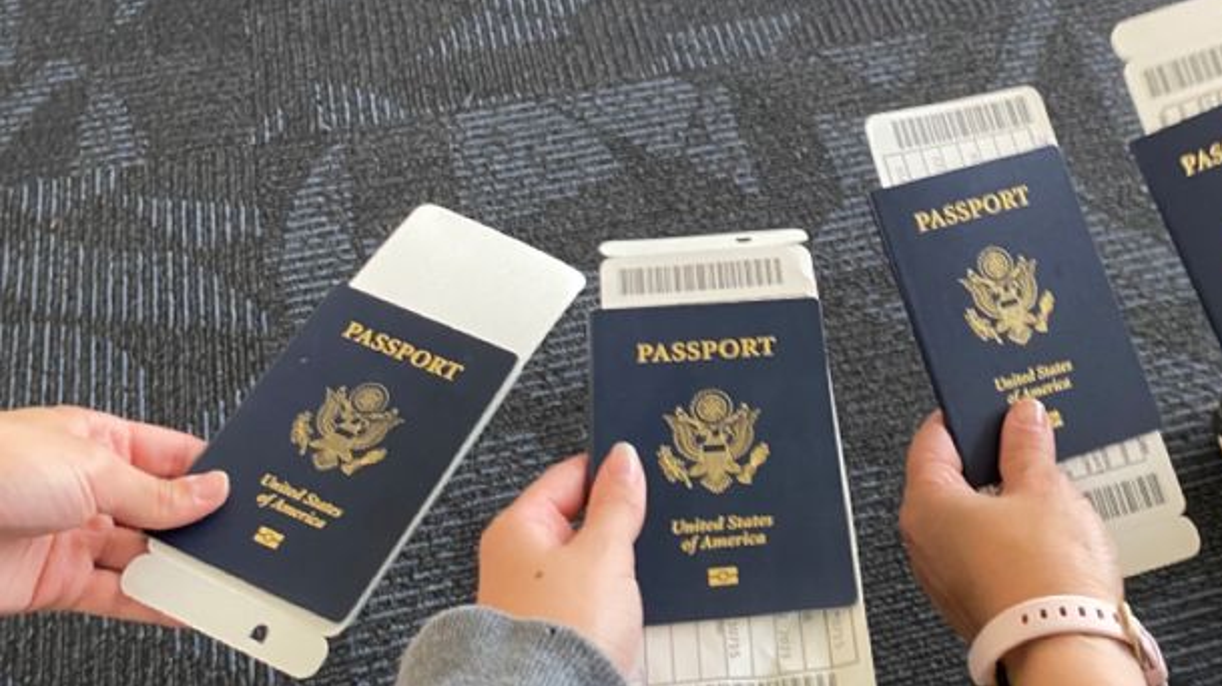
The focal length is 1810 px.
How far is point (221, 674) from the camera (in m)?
0.956
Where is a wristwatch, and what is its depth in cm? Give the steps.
Position in the image: (1060, 622)
Edge pixels: (970, 652), (1150, 634)
Span in the image = sqrt((1150 - 970)^2 + (652 - 634)^2) = 181 px
Real span: about 6.8 cm
Depth = focal length * real span / span in the image = 1810 * 6.8 / 181 = 68.0 cm
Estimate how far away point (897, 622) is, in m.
0.983
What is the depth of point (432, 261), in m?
0.905
